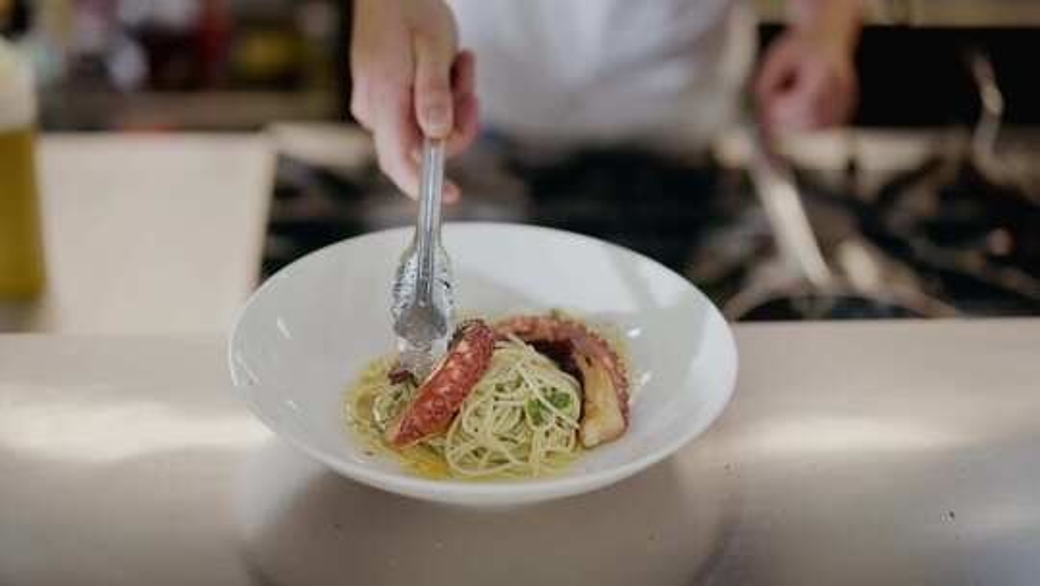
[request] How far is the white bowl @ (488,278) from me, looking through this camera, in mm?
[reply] Looks like 1183 mm.
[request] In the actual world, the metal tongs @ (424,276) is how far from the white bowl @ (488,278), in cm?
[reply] I'd say 8.6 cm.
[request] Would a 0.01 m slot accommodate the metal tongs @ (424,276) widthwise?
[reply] no
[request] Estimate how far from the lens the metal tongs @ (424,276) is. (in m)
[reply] Looks like 1.104 m.
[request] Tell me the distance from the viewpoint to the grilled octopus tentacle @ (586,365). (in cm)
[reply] Its depth is about 108.9 cm.
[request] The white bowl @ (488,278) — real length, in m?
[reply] Approximately 0.287 m.
